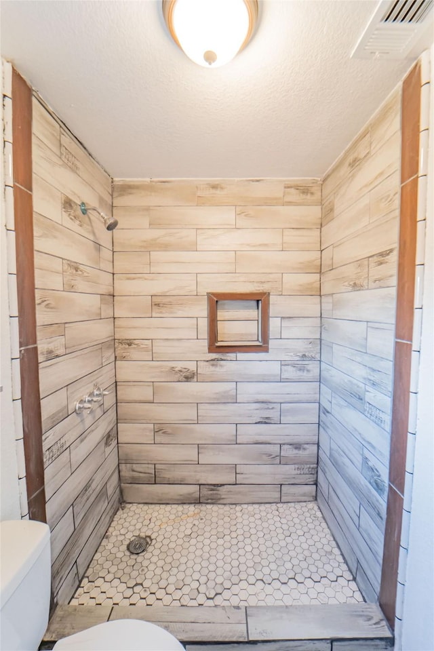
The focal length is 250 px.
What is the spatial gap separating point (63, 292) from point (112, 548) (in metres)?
1.49

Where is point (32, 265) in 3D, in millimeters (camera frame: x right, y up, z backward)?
(-721, 235, -967)

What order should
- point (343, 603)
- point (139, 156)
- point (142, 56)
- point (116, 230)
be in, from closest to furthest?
point (142, 56), point (343, 603), point (139, 156), point (116, 230)

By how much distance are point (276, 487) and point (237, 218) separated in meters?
1.89

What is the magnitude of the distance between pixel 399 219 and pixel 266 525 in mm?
1838

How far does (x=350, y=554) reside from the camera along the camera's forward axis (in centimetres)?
130

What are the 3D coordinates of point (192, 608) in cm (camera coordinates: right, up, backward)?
(-11, -124, -108)

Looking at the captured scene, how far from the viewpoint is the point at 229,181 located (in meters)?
1.64

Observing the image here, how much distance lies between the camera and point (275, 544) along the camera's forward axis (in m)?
1.45

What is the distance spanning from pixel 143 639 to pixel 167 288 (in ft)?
5.10

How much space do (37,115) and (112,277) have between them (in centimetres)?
85

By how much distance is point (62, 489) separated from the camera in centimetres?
115

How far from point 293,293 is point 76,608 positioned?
1.93 meters

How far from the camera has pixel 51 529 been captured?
107cm

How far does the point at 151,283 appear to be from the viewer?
1680 millimetres

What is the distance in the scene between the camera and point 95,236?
4.80 feet

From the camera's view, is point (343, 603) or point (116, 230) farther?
point (116, 230)

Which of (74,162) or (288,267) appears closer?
(74,162)

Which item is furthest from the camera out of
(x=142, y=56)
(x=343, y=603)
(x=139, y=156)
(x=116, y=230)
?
(x=116, y=230)

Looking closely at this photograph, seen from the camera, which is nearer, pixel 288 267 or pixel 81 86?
pixel 81 86

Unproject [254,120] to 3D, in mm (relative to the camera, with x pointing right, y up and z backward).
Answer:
(171, 932, -1122)

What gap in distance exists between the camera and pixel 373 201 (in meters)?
1.12

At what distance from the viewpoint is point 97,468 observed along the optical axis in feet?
4.80
